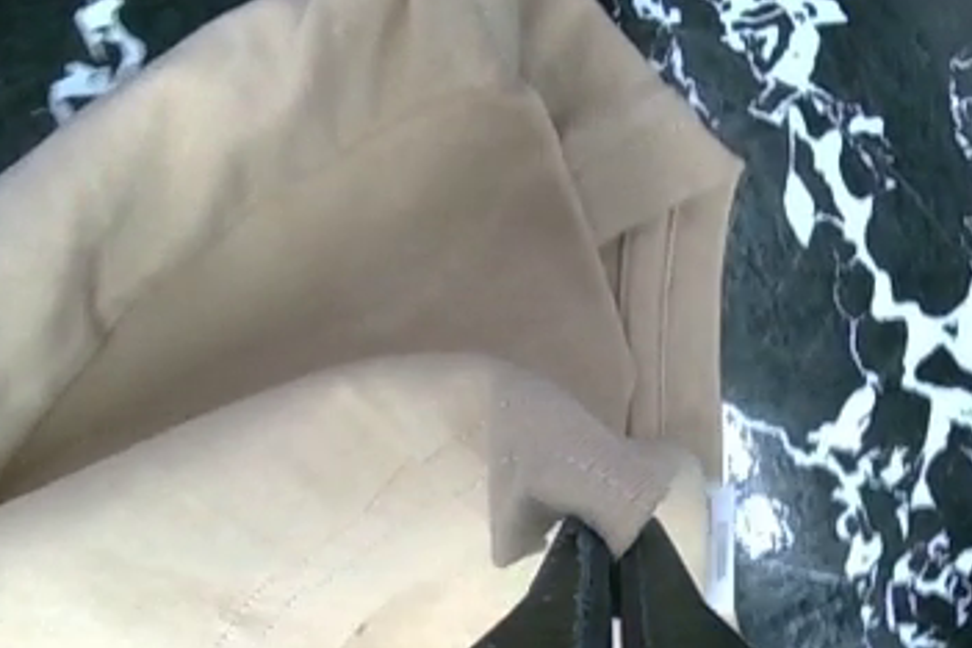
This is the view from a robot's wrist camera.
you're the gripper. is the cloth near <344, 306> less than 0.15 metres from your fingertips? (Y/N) Y.
